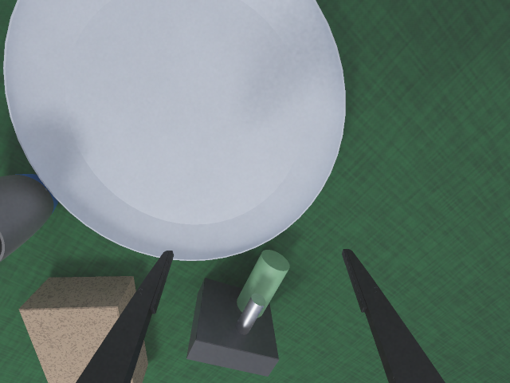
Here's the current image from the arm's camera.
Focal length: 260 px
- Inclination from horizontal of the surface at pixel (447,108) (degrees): 0
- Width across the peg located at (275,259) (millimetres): 27
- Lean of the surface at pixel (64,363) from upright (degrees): 90
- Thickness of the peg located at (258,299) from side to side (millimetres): 12
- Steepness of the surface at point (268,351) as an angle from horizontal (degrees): 90
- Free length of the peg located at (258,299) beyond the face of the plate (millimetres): 32
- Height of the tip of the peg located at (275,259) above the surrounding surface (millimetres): 55
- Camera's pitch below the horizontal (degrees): 67
